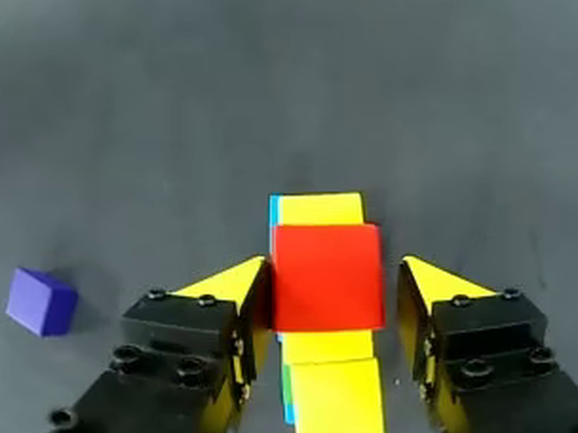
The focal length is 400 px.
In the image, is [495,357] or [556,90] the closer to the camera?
[495,357]

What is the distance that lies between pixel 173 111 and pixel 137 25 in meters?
0.08

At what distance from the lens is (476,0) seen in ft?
0.87

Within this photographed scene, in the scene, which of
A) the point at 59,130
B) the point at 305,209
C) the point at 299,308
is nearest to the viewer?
the point at 299,308

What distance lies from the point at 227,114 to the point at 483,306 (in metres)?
0.20

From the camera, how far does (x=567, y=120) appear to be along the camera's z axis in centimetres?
24.2

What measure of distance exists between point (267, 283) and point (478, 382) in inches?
2.57

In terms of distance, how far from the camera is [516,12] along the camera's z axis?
0.867ft

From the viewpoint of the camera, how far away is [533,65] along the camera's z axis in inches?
9.95

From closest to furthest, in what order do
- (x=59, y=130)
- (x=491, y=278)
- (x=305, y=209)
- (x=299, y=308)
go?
(x=299, y=308) < (x=305, y=209) < (x=491, y=278) < (x=59, y=130)

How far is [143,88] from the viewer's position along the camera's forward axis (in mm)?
252

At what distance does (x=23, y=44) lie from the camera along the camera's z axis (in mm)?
263

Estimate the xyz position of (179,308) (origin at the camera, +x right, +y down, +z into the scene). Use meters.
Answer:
(-0.025, 0.022, 0.090)

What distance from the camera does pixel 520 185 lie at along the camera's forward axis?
0.23 metres

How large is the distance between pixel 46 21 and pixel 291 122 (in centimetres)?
23.4

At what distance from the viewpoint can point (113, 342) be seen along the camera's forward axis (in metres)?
0.22

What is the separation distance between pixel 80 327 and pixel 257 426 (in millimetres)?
117

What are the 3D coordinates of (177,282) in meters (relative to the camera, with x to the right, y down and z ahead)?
(-0.064, 0.040, 0.225)

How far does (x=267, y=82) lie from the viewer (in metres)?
0.25

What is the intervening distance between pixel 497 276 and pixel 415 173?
8.3 cm

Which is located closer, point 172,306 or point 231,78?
point 172,306

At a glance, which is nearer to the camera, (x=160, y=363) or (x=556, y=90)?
(x=160, y=363)

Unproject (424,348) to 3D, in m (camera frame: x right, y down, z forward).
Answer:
(0.030, 0.032, 0.086)
